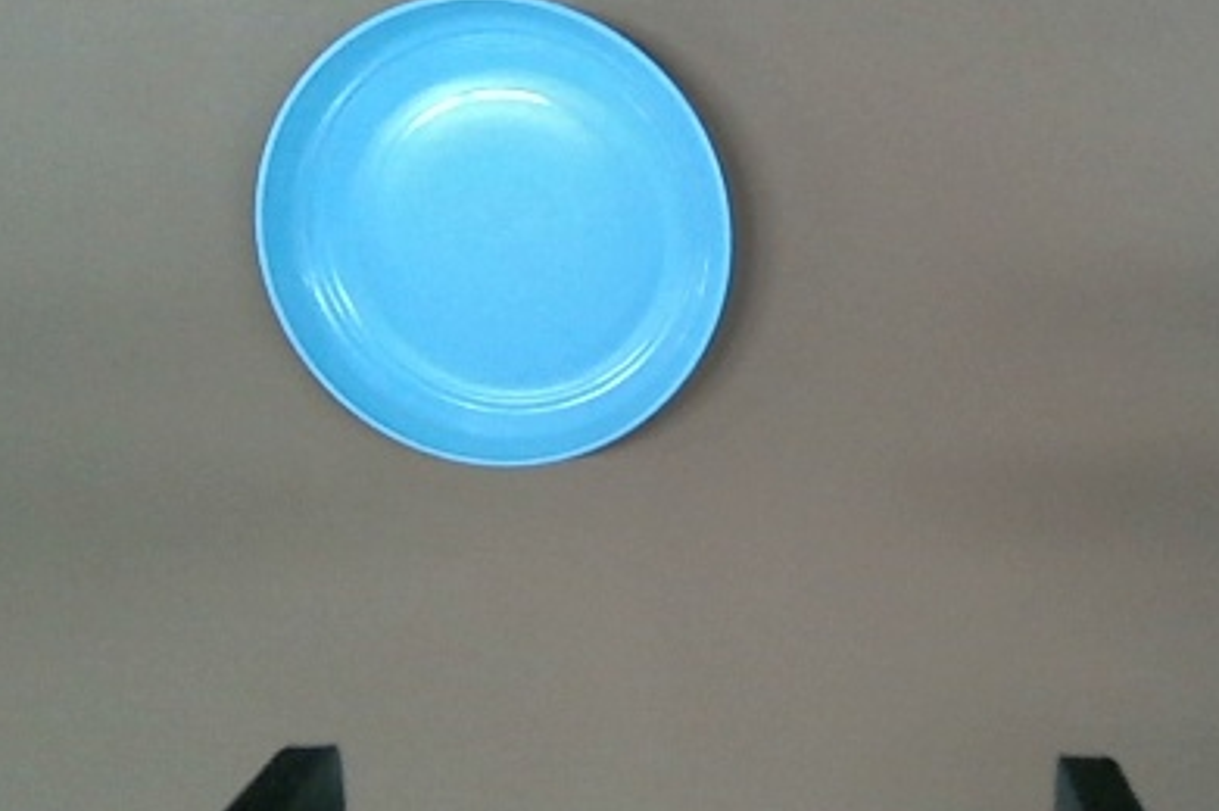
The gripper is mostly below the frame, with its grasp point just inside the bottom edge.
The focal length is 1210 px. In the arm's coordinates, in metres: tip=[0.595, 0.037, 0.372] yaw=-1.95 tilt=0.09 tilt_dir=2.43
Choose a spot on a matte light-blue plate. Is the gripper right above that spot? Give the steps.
Matte light-blue plate: at (491, 223)
Where the gripper would land: (781, 313)
Gap right in the picture ≈ -0.123 m
Gap up in the picture ≈ 0.040 m
Picture right, in the arm's axes = (cos(yaw), sin(yaw)) = (cos(-1.95), sin(-1.95)) = (-0.370, -0.929)
Picture up, in the arm's axes = (-sin(yaw), cos(yaw)) = (0.929, -0.370)
Move = gap right × picture right + gap up × picture up = -0.123 × (-0.370, -0.929) + 0.040 × (0.929, -0.370) = (0.083, 0.099) m
New position = tip + move = (0.595, 0.037) + (0.083, 0.099) = (0.678, 0.136) m
Distance to move = √(0.083² + 0.099²) = 0.129 m
Lined up (within 0.02 m)? 0.129 ≥ 0.02, so no
